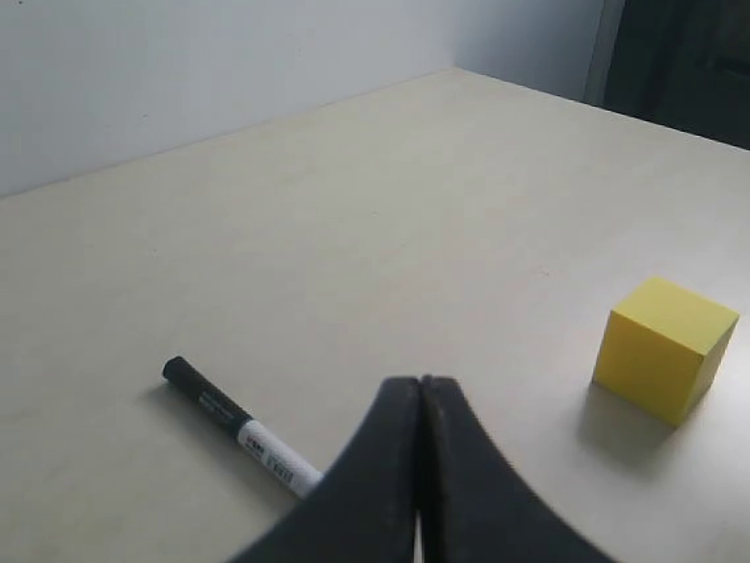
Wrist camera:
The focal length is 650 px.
1. With sorted(objs, key=lambda o: o.x), would the yellow cube at column 662, row 347 appear before or after a detection at the image's centre column?
after
2. With col = 1 - int(2 * x / width), which index would the yellow cube at column 662, row 347 get, column 1 or column 0?
column 0
